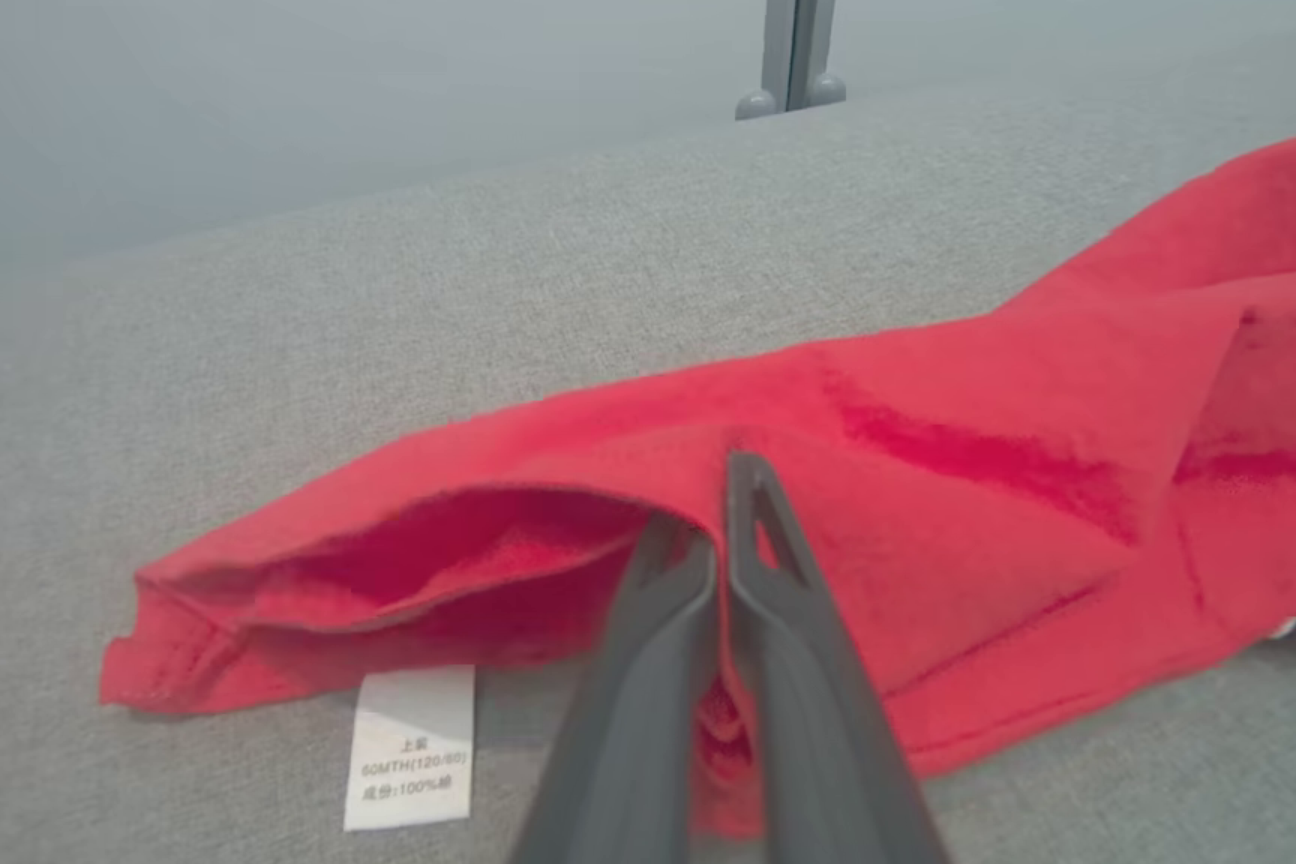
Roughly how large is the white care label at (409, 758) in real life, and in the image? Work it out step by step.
Actual size ≈ 3.2 cm
Edge pixels: (408, 825), (411, 671)
Apparent size = √((411 − 408)² + (825 − 671)²) = 154 px
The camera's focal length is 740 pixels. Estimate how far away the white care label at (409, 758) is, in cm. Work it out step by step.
Distance = focal length × actual size ÷ apparent size = 740 × 3.2 ÷ 154 = 15.4 cm
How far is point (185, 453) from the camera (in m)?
0.213
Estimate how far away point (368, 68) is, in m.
0.516
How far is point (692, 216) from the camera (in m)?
0.300
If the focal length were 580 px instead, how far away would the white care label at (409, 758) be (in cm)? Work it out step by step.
Distance = focal length × actual size ÷ apparent size = 580 × 3.2 ÷ 154 = 12.1 cm
